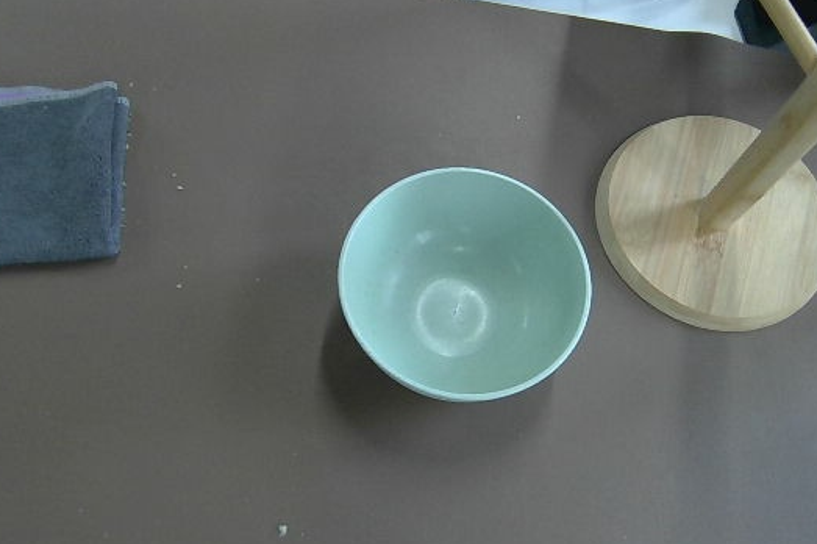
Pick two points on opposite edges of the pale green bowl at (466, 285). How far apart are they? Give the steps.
Actual size ≈ 13.2 cm
Opposite edges: (376, 196), (551, 371)
Apparent size = √((551 − 376)² + (371 − 196)²) = 247 px
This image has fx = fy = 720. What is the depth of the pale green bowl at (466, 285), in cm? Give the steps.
Depth = focal length × actual size / apparent size = 720 × 13.2 / 247 = 38.5 cm
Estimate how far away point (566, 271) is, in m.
0.395
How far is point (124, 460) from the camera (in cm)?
39.4
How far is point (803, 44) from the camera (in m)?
0.337
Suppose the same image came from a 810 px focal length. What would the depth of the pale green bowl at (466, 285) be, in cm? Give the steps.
Depth = focal length × actual size / apparent size = 810 × 13.2 / 247 = 43.3 cm
